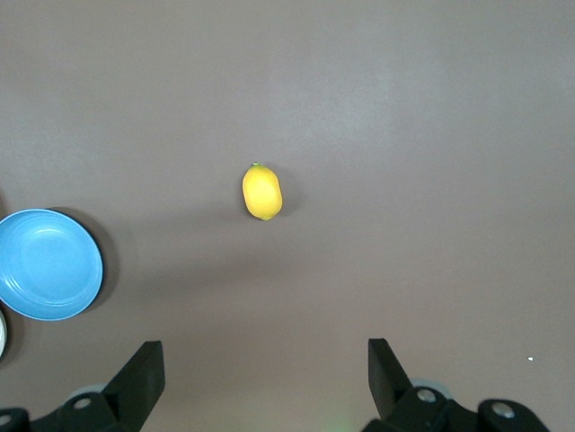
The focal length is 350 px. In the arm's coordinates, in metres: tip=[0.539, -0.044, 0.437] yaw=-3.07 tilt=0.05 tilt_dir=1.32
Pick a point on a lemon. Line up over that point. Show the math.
Lemon: at (260, 184)
Spot straight below the gripper: (284, 210)
Offset right in the image: about -0.035 m
Offset up in the image: about 0.048 m
Image right, in the arm's axes = (cos(yaw), sin(yaw)) = (cos(-3.07), sin(-3.07)) = (-0.997, -0.072)
Image up, in the arm's axes = (-sin(yaw), cos(yaw)) = (0.072, -0.997)
Move = offset right * image right + offset up * image up = -0.035 * (-0.997, -0.072) + 0.048 * (0.072, -0.997) = (0.038, -0.045) m
Target = tip + move = (0.539, -0.044) + (0.038, -0.045) = (0.577, -0.089) m
Distance to move = sqrt(0.038^2 + (-0.045)^2) = 0.059 m
Lined up before moving (within 0.02 m)? 0.059 >= 0.02, so no
